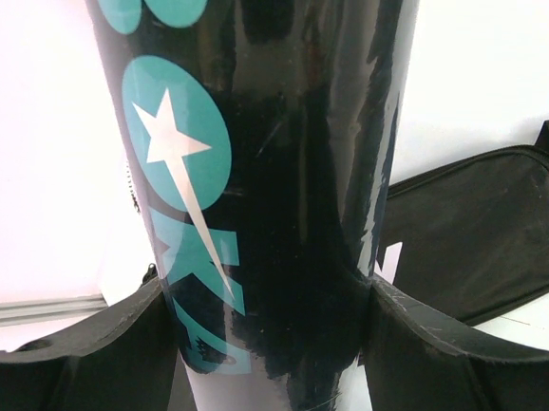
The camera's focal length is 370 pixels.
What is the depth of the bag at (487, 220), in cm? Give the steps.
Actual size ≈ 10.1 cm
Edge pixels: (463, 161), (522, 304)
Size in the image = √((522 - 463)² + (304 - 161)²) = 155 px
Distance = focal length · actual size / size in the image = 370 · 10.1 / 155 = 24.1 cm
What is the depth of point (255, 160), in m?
0.070
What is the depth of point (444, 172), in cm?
26.7
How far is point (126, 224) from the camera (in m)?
0.691
